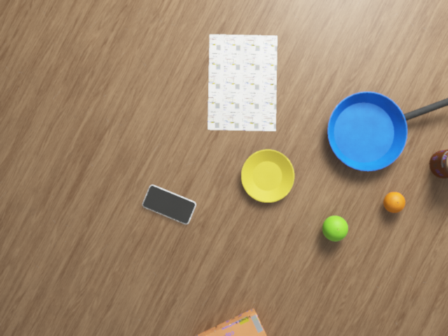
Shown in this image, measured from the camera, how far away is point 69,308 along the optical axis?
5.339 ft

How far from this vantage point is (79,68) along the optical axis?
165.3 centimetres

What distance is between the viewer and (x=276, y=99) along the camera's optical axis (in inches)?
65.00

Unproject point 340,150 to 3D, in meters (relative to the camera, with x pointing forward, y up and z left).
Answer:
(1.642, 0.053, -0.359)

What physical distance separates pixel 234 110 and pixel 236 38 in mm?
223

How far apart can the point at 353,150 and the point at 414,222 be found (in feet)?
0.94

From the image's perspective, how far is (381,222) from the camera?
1.64m

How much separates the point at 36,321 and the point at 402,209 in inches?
45.62

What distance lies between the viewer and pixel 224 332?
156.9 centimetres

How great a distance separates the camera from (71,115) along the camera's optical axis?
164.8cm

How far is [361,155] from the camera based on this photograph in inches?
64.64

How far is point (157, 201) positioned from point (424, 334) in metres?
0.91

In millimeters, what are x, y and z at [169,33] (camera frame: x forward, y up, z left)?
(1658, 419, 169)

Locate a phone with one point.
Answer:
(169,204)

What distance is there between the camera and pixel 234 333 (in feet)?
5.15
